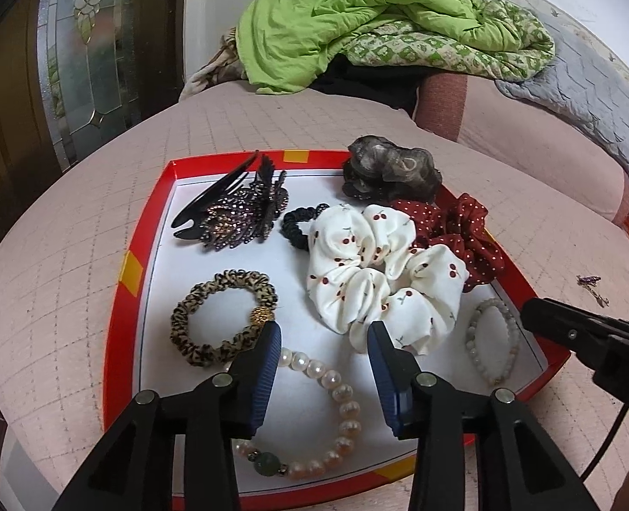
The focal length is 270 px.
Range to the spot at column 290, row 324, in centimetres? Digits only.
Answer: 14.4
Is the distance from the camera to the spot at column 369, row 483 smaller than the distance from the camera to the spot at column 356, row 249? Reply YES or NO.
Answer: YES
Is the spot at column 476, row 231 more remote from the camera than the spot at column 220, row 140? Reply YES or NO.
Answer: NO
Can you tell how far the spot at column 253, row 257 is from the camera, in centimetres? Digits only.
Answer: 17.7
